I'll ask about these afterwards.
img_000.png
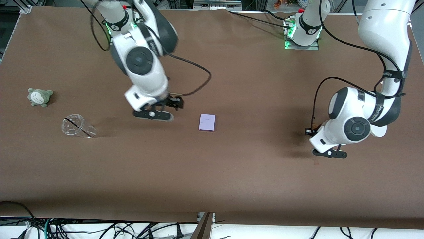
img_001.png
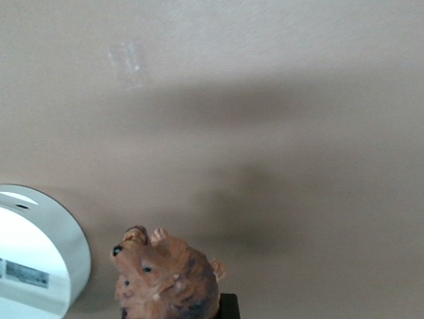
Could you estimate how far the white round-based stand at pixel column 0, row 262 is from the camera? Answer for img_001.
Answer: Roughly 25.6 centimeters
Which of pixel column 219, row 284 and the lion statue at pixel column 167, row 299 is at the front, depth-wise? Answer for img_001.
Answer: The lion statue at pixel column 167, row 299
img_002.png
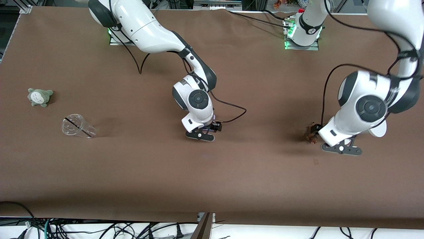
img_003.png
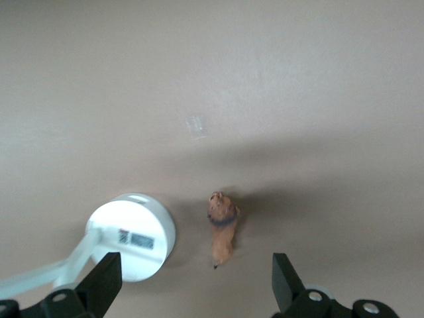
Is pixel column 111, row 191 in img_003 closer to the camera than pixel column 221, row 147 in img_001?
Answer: No
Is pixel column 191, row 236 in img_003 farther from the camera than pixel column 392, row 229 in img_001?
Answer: Yes
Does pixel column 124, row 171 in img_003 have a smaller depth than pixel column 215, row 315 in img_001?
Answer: No
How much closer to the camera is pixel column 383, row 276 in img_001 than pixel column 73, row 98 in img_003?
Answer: 8.7 centimeters
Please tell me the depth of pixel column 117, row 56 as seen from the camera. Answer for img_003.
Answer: Roughly 33.6 centimeters
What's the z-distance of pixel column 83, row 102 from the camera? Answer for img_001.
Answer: Roughly 24.7 centimeters
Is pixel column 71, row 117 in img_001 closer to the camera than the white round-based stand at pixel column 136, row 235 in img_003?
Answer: Yes
